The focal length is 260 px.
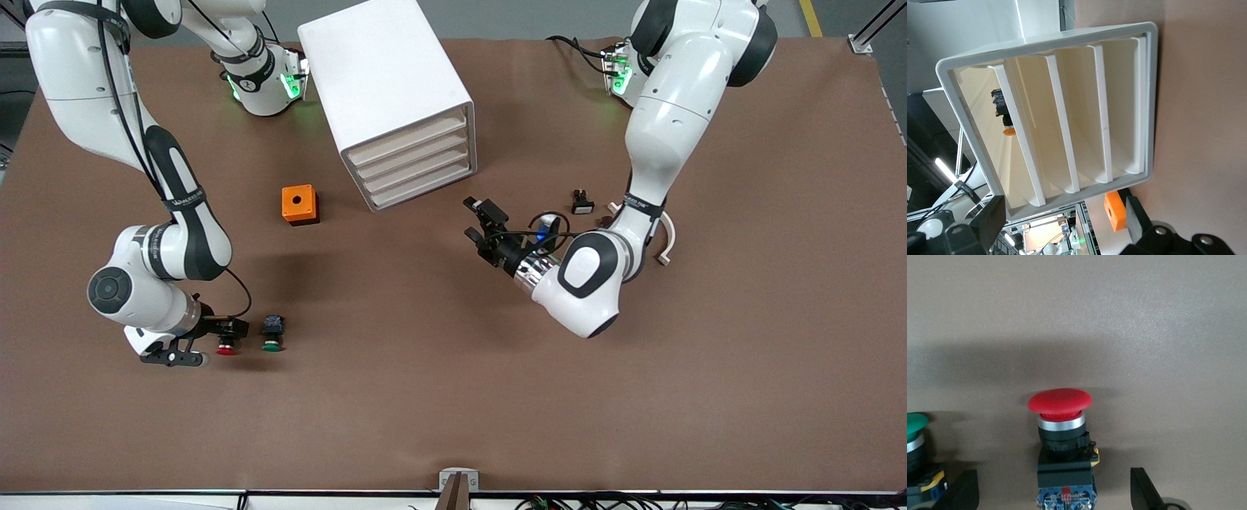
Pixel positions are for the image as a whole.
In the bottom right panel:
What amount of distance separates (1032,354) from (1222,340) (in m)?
0.128

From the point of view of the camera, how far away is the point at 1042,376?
0.177 metres

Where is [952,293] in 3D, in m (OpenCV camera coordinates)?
(-0.082, -0.059, 0.167)

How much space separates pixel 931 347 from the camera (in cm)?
17.2

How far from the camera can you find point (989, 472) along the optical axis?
18.7cm

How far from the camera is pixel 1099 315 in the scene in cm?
17.1

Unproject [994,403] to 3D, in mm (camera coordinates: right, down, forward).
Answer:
(-57, 15, 179)

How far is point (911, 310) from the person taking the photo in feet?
0.553

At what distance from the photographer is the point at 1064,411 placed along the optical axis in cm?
15.4

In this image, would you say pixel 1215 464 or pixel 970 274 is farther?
pixel 1215 464

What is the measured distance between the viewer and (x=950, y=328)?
0.560ft

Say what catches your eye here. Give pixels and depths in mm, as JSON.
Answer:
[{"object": "red button", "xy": [1061, 459], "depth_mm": 161}]

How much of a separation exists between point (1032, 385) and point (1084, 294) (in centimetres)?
7.0

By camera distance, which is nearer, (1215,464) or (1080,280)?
(1080,280)

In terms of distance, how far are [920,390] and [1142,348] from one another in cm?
15.5

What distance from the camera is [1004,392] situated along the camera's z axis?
17.8 cm

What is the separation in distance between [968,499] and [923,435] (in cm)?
7.3
